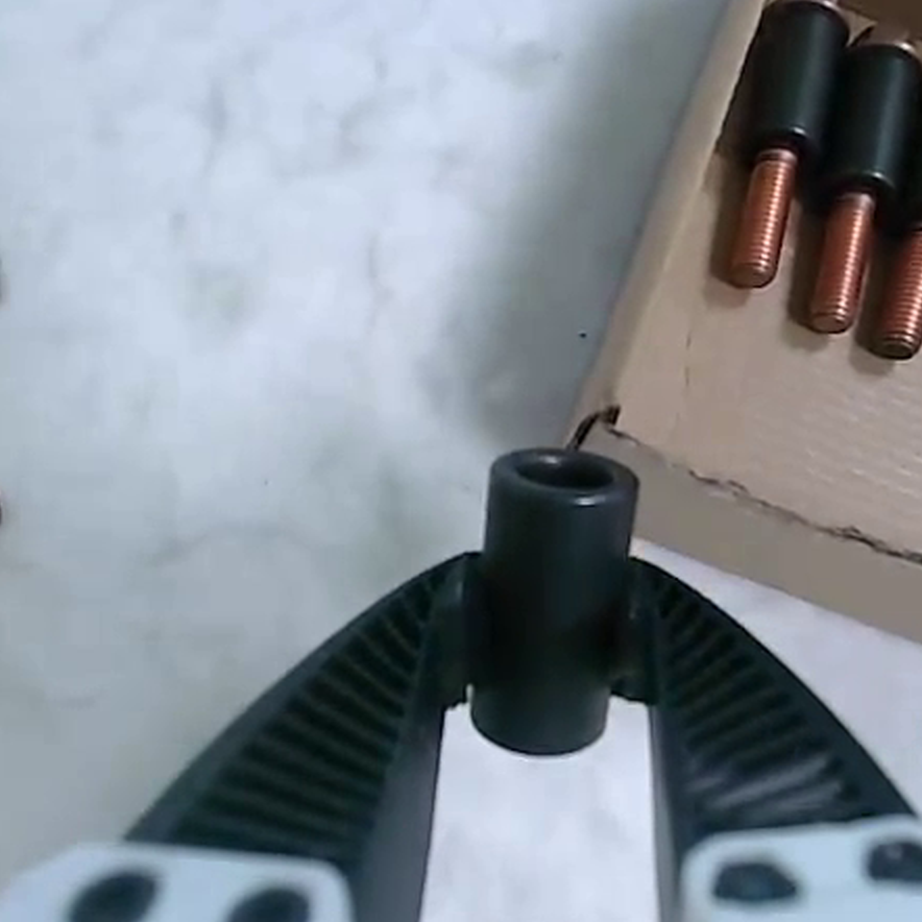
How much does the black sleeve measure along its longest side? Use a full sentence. In real life, the black sleeve is about 1.6 inches long.
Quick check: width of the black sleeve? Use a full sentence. The physical width of the black sleeve comes out to 0.8 inches.
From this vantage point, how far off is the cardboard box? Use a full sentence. The distance from the camera to the cardboard box comes out to 5.8 inches.
